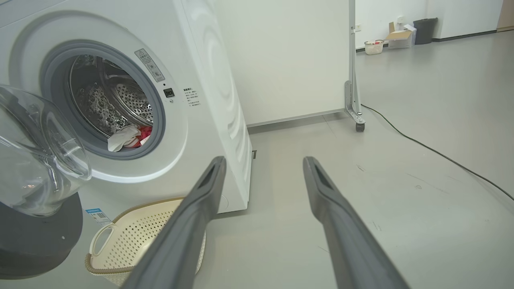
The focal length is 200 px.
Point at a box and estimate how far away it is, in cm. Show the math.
Position in the image: (402, 37)
Edge pixels: (388, 35), (414, 39)
Apparent size = √((414 - 388)² + (39 - 35)²) = 26 px
Real size ≈ 29.5 cm
Depth = focal length × real size / apparent size = 200 × 29.5 / 26 = 226.9 cm
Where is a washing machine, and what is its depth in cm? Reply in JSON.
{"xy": [122, 59], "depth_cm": 42.1}
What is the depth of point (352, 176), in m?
0.735
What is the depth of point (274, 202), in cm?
69.6
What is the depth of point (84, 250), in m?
0.677
